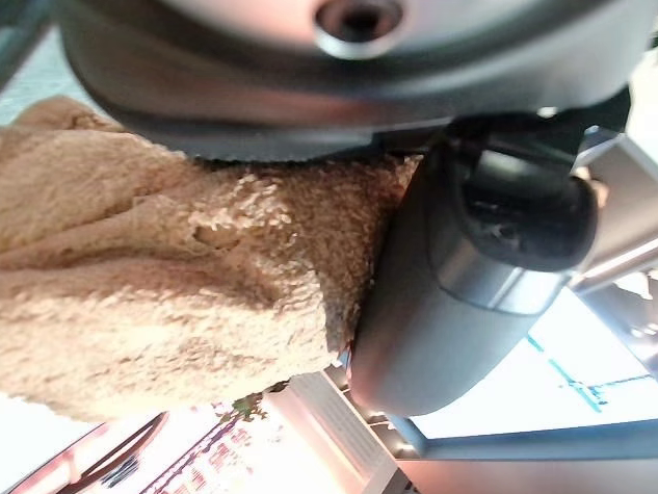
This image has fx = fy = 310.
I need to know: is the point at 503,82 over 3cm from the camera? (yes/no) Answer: Yes.
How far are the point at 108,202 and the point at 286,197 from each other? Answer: 5.0cm.
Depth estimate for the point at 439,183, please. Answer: 6.1cm.
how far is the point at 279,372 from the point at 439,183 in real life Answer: 6.4cm.
